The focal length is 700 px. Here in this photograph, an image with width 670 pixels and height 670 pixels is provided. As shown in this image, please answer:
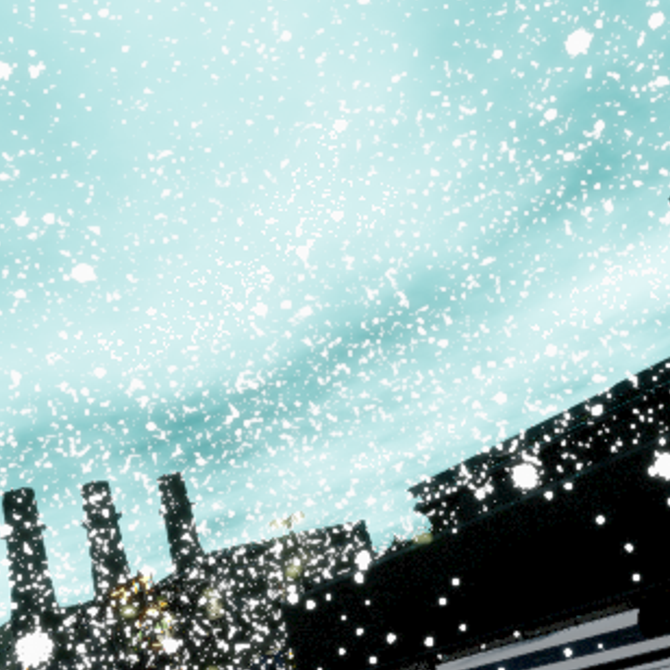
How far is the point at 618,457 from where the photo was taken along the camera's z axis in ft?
48.4

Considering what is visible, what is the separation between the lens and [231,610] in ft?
255

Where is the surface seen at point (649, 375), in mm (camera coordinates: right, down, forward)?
(20026, 2646, 42704)

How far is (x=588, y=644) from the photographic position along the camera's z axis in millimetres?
16514

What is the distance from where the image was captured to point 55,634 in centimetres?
8097

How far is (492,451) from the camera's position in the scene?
50675 mm

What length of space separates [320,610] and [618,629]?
8908 millimetres

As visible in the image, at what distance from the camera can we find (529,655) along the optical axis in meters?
18.5

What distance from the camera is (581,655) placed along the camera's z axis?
50.1ft

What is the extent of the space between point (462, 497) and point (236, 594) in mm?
37116

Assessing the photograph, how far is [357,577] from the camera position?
828 centimetres

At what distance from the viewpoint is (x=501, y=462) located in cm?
4964

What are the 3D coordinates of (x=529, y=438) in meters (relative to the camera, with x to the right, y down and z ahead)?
(14.03, 7.45, 48.53)

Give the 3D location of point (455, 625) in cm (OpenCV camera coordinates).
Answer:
(321, 757, 1781)
